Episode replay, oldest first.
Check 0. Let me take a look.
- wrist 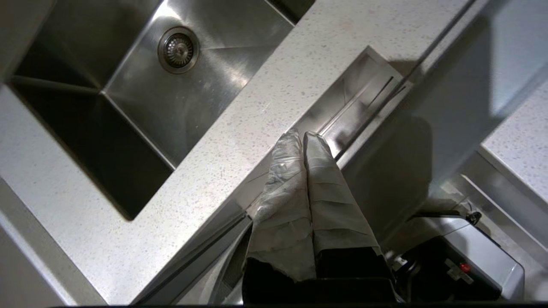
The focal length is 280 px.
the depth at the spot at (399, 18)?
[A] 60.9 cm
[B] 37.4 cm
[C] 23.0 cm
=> [B]
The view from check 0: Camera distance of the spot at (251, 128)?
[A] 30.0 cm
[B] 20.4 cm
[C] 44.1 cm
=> [C]
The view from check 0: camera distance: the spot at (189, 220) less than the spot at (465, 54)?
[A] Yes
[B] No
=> [B]
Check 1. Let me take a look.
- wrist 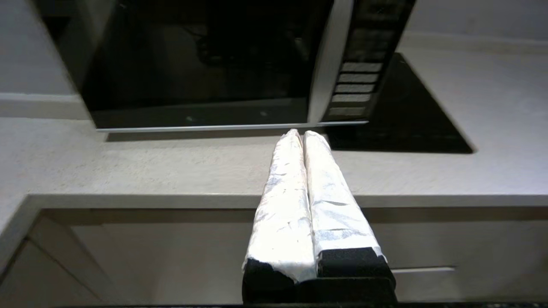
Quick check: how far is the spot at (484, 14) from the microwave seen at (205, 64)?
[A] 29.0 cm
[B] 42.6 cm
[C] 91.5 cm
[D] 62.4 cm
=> [C]
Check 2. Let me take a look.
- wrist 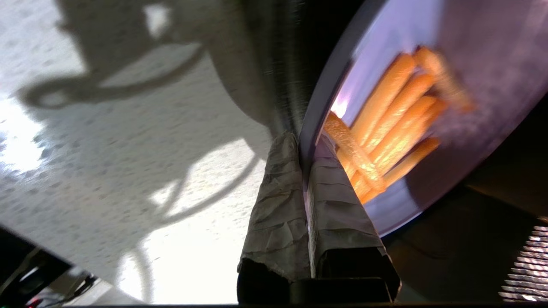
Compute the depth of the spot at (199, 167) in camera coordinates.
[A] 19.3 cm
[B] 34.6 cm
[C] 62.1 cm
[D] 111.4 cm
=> [A]
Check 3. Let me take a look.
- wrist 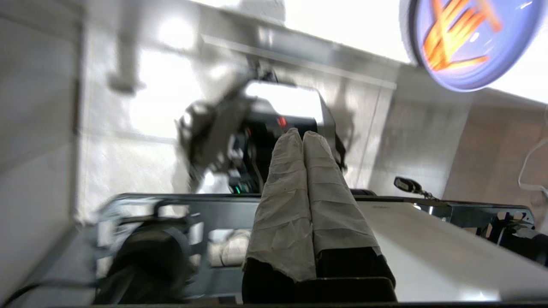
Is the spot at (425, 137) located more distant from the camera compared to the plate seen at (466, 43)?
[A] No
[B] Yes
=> [B]
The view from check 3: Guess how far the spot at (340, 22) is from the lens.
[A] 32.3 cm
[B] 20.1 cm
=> [A]
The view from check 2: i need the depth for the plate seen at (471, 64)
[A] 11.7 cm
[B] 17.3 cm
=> [B]
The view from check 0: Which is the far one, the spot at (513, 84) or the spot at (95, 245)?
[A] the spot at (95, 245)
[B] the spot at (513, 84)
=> [A]
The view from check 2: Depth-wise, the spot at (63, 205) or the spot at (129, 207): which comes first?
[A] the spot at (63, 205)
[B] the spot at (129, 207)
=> [A]
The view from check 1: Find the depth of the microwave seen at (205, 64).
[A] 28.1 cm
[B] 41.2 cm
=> [B]
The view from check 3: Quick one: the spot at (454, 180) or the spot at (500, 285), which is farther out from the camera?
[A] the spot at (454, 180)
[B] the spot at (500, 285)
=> [A]
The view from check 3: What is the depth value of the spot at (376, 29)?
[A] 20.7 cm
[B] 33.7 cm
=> [B]
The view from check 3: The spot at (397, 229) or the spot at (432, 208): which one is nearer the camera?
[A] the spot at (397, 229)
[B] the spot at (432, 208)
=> [A]
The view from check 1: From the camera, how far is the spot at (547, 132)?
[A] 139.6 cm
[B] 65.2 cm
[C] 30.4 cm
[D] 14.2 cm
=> [B]
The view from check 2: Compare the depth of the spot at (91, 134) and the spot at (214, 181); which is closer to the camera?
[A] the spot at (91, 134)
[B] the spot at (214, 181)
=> [A]
